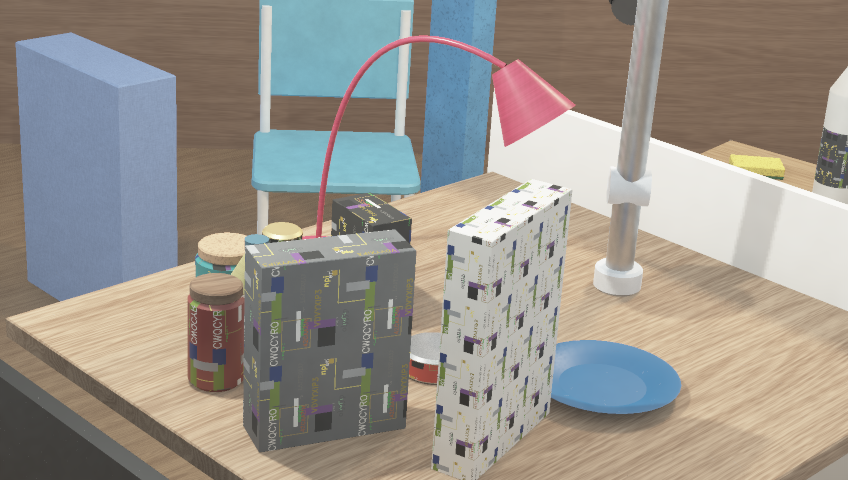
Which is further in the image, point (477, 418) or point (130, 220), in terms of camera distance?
point (130, 220)

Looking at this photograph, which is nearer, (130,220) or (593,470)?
(593,470)

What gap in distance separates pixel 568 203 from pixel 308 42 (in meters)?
2.48

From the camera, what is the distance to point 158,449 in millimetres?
3429

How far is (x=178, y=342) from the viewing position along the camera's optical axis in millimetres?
1908

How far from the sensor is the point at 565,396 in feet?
5.95

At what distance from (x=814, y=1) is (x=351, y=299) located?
407.2cm

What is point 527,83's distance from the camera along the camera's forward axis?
1.90 meters

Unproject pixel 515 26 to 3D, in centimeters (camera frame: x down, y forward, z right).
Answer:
(-76.1, 525.3, 32.6)

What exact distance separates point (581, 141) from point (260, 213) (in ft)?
5.17

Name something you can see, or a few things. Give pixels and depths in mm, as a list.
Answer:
- jar [215, 332]: 1755 mm
- plate [612, 377]: 1880 mm

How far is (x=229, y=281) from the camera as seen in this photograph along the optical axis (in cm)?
177.4

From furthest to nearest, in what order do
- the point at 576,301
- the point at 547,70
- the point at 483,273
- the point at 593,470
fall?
the point at 547,70, the point at 576,301, the point at 593,470, the point at 483,273

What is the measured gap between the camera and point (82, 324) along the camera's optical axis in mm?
1939

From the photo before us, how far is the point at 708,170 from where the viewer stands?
223.5cm

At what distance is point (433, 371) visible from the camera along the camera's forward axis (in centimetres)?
183.0

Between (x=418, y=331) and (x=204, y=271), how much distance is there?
303 mm

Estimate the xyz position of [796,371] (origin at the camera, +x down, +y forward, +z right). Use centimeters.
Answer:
(17.3, 193.4, 48.9)
